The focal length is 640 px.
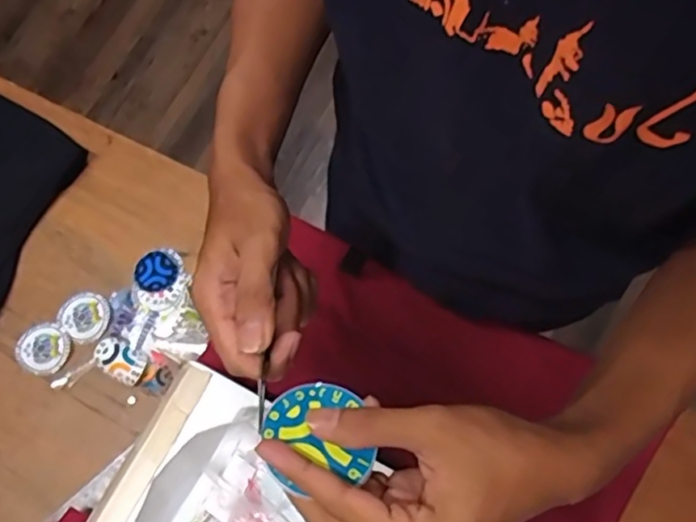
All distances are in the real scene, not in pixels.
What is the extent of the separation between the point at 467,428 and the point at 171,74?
164.0cm

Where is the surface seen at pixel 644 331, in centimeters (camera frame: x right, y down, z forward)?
(17.2, 4.1, 37.4)

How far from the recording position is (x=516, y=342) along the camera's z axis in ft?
2.437

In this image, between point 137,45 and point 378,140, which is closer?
point 378,140

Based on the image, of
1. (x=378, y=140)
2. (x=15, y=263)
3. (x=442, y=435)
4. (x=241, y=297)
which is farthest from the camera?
(x=15, y=263)

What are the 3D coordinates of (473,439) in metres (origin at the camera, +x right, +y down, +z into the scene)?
(0.062, 0.088, 0.318)

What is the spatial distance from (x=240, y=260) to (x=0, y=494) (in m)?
0.522

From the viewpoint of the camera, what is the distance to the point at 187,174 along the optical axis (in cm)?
80.7

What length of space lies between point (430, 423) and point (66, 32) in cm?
183.9

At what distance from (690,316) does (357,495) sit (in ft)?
0.728

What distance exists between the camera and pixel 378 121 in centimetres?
44.5

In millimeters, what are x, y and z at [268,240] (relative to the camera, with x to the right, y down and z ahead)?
(-45, -12, 369)

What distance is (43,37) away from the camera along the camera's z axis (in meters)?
1.784

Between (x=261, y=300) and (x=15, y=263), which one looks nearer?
(x=261, y=300)

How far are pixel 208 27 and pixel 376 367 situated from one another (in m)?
1.371

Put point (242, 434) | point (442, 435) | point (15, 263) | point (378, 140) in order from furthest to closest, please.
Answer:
point (15, 263) > point (242, 434) > point (378, 140) > point (442, 435)

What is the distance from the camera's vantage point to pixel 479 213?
43.1cm

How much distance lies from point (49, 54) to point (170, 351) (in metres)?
1.367

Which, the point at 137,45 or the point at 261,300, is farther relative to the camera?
the point at 137,45

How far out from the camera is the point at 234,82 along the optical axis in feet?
1.423

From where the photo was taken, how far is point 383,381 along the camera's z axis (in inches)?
29.43

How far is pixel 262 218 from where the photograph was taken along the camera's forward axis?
0.375 metres

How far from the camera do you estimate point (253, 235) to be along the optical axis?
1.216 ft
